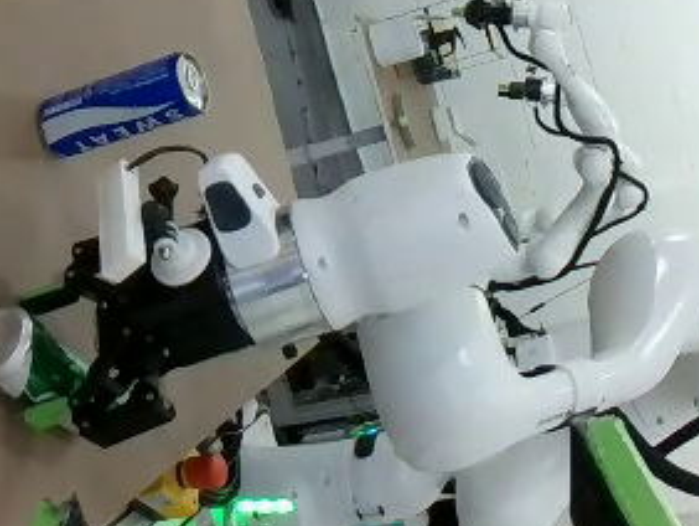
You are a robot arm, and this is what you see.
how far away is the point at (x=378, y=68) from the blue can @ (x=127, y=100) 2.1 metres
Need to know the nearer one: the blue can @ (x=127, y=100) or the point at (x=231, y=251). The point at (x=231, y=251)
Is it the point at (x=353, y=241) or the point at (x=650, y=107) that's farther from the camera? The point at (x=650, y=107)
I need to know: is the point at (x=378, y=68) over 2 metres from the camera? Yes
Next: the point at (x=390, y=249) or the point at (x=390, y=8), which is closer to the camera? The point at (x=390, y=249)
Please determine how far apart the point at (x=231, y=251) and the point at (x=645, y=145) are. 4.0 metres
